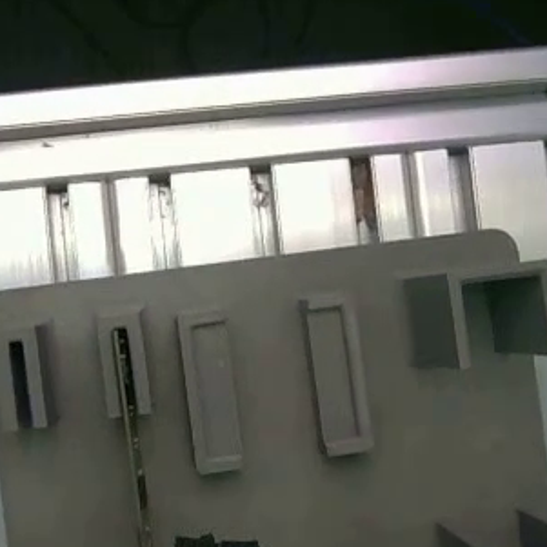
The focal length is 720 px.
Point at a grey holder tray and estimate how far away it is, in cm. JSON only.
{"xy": [338, 398], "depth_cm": 26.3}
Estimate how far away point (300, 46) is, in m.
1.126
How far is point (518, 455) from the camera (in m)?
0.274
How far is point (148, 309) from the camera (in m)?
0.270
